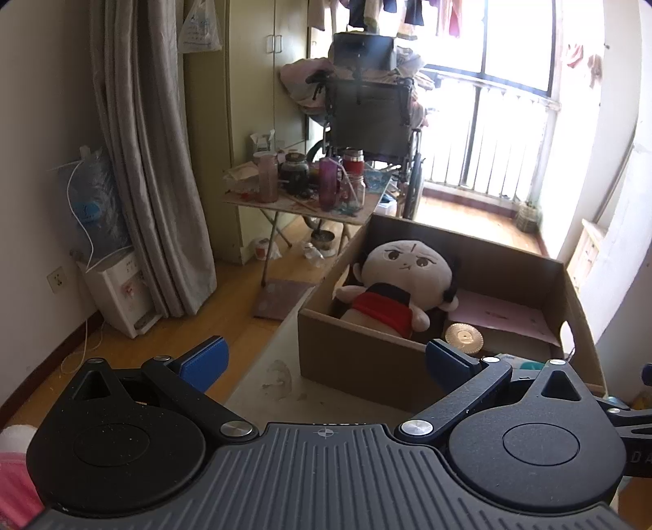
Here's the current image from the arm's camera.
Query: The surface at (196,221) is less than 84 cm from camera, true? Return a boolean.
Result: false
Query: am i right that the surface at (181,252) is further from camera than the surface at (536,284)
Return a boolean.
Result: true
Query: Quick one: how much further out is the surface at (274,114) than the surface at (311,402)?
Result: Depth difference is 100.0 cm.
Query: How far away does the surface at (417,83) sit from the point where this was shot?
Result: Estimated at 126.1 cm.
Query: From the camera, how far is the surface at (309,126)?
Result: Somewhere near 167.6 cm.
